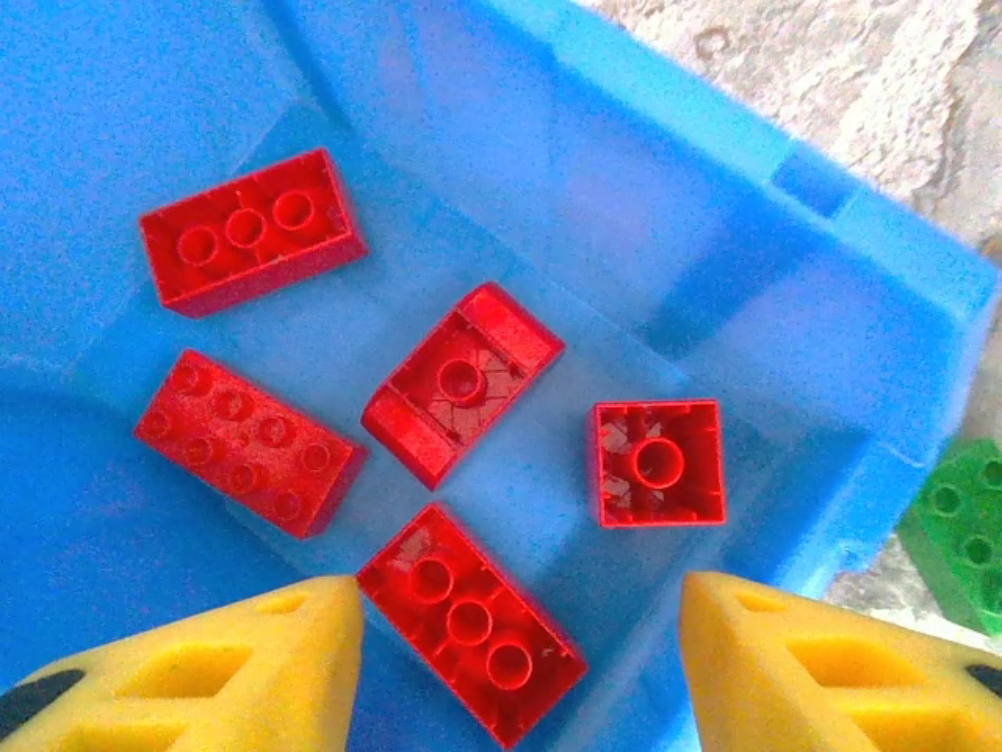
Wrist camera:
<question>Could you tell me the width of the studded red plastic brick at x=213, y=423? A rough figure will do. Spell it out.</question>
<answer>Three centimetres</answer>
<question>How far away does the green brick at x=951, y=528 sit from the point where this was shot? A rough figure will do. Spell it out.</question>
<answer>Eighteen centimetres</answer>
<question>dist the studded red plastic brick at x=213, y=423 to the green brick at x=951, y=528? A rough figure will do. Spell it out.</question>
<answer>Twenty-two centimetres</answer>
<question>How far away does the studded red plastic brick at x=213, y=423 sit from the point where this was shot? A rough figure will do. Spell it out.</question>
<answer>Nineteen centimetres</answer>
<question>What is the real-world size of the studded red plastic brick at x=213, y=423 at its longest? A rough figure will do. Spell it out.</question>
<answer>Seven centimetres</answer>
